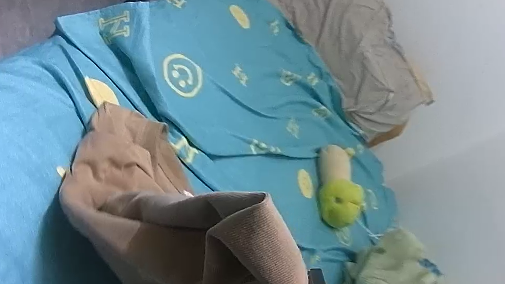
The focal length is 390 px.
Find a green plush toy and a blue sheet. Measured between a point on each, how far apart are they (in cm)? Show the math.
Green plush toy: at (338, 197), depth ≈ 85.7 cm
Blue sheet: at (209, 60), depth ≈ 64.6 cm
Offset across the image ≈ 35.2 cm
Depth offset = 85.7 − 64.6 = 21.1 cm
Distance = √(offset across the image² + depth offset²) = √(35.2² + 21.1²) = 41.0 cm
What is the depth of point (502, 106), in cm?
149.6
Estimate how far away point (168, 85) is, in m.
0.52
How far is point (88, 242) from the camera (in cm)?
31.8
